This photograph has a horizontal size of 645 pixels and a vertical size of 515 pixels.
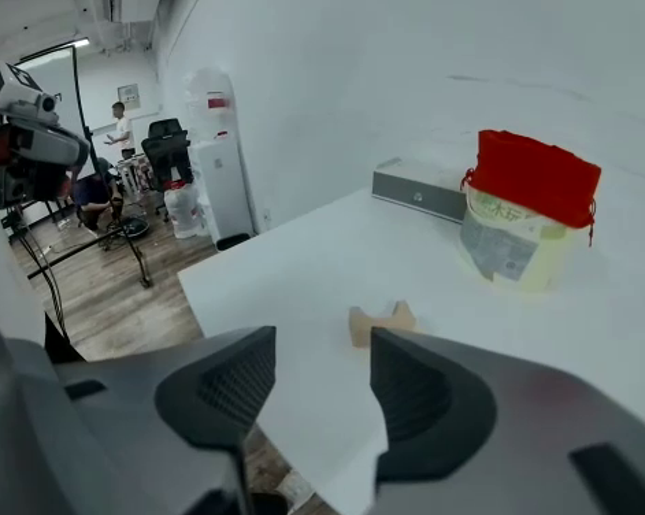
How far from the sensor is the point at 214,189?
3.842 feet

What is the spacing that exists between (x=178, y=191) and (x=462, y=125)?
6.219ft

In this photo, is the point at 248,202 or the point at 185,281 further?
the point at 248,202

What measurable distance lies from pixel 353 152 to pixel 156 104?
456.8cm

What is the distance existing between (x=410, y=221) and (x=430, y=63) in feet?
1.30

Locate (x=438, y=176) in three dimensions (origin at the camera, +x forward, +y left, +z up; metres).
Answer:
(0.400, -0.261, 0.176)

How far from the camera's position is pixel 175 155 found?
1592 millimetres

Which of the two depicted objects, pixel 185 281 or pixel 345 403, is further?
pixel 185 281

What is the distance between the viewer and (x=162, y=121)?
1323mm

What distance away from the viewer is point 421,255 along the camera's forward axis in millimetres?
305

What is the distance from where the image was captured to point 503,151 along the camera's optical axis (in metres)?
0.18

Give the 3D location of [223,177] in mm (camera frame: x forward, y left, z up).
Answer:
(1171, 630, 496)

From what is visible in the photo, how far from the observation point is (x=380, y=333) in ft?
0.33

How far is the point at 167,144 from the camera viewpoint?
4.703 ft

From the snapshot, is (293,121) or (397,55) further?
(293,121)

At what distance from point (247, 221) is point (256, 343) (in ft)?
4.84

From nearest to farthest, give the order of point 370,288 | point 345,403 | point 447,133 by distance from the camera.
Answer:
1. point 345,403
2. point 370,288
3. point 447,133

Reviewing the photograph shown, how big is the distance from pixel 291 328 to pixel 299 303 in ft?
0.11

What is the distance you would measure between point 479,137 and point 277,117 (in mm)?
849

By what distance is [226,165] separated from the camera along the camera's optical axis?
1.15 m

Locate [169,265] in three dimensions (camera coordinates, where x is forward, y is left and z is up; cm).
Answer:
(137.7, 116.7, -8.6)

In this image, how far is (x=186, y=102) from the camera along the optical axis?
0.86m

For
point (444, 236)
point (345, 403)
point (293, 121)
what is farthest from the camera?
point (293, 121)
